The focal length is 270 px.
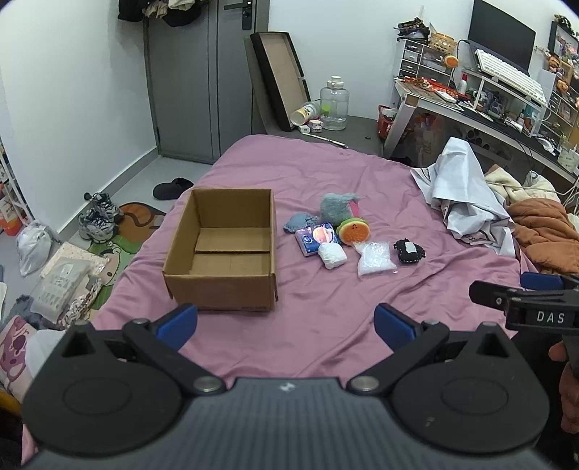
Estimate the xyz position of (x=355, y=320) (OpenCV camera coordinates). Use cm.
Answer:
(10.9, 12.4, 40.0)

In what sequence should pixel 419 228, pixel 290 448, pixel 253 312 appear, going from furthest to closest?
pixel 419 228
pixel 253 312
pixel 290 448

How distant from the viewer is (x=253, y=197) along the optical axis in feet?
1.613

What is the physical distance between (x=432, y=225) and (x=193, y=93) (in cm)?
139.9

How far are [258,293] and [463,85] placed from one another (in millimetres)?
1149

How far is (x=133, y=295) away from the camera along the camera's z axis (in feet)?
1.327

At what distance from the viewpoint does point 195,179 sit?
4.845ft

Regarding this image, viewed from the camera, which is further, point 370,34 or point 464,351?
point 370,34

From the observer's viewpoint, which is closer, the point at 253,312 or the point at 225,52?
the point at 253,312

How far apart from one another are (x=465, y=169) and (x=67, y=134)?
161.3 centimetres

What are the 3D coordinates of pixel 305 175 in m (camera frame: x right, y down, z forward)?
(0.050, -0.172, 0.690)

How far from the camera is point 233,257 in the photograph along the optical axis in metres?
0.487

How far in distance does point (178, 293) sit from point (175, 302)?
2.19 inches

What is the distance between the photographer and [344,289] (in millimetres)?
442

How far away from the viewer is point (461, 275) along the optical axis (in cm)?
47.1

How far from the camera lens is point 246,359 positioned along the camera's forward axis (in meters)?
0.362

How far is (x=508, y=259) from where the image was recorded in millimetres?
488

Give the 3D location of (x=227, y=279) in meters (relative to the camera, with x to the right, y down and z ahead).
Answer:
(-0.076, 0.049, 0.343)

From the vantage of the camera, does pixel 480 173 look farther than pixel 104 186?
No

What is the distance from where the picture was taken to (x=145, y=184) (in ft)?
4.670

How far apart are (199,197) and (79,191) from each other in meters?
1.130

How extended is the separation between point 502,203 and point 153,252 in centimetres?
88.9

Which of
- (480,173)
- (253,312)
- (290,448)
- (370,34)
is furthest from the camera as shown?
(370,34)
